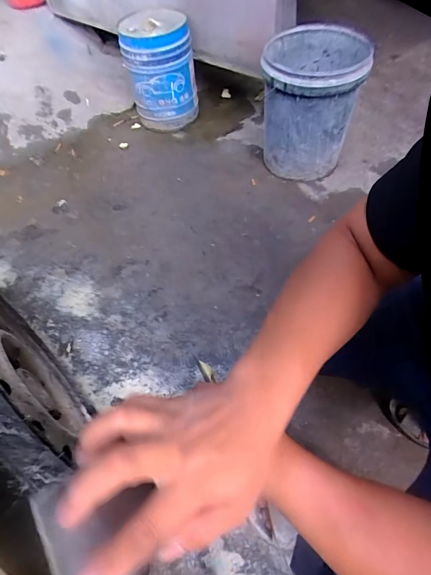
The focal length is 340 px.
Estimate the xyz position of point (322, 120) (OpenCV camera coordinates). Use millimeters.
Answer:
(323, -504, 1019)

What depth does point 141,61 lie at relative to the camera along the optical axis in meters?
1.232

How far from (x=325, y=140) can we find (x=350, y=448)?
35.51 inches

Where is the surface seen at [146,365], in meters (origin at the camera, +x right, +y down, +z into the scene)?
(-0.175, 0.199, 0.853)

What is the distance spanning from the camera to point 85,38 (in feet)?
6.110

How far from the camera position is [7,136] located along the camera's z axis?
146.5cm

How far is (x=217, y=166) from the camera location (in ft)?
4.287

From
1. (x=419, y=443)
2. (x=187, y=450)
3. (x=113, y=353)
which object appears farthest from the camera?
(x=113, y=353)

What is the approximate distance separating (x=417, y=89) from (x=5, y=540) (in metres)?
1.841

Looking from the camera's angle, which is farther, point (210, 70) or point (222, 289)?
point (210, 70)

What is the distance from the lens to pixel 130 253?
1.083m

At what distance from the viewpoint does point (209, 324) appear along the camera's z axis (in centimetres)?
91.8

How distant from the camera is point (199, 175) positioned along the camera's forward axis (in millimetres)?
1293

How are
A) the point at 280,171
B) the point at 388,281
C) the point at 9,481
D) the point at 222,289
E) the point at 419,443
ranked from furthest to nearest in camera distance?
the point at 280,171
the point at 222,289
the point at 419,443
the point at 388,281
the point at 9,481

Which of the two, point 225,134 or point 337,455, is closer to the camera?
point 337,455

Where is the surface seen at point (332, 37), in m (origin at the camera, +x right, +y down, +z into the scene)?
(0.376, -0.806, 1.086)

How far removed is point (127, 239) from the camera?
110.8cm

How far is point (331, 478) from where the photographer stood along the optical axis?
0.274 meters

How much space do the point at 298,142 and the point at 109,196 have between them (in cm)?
67.9

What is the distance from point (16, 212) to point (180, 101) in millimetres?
790

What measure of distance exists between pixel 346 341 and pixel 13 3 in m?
2.536

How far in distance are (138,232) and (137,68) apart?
0.642m

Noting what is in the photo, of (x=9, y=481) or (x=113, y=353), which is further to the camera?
(x=113, y=353)
